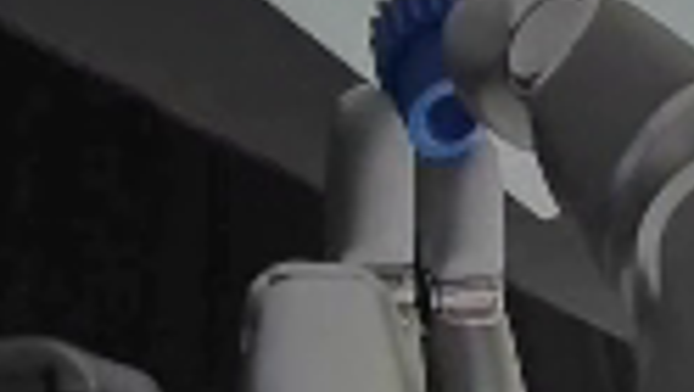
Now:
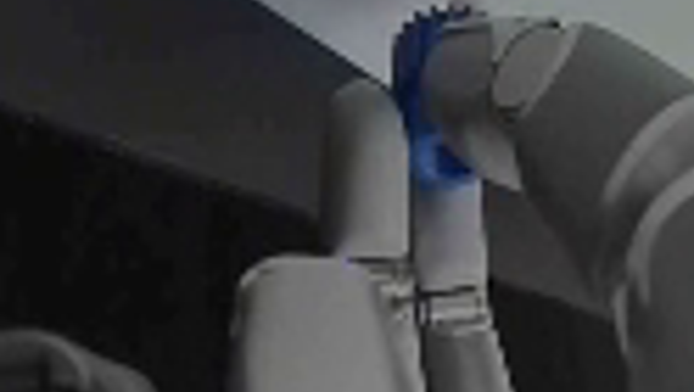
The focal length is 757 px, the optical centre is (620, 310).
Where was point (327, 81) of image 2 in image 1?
[332, 82]
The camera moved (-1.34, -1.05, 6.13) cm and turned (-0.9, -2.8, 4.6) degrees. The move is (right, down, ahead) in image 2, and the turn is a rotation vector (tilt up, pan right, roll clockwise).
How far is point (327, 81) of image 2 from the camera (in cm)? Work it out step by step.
Match in image 1: (332, 82)
Lens distortion: too large to triangulate
Depth ≈ 15.9 cm
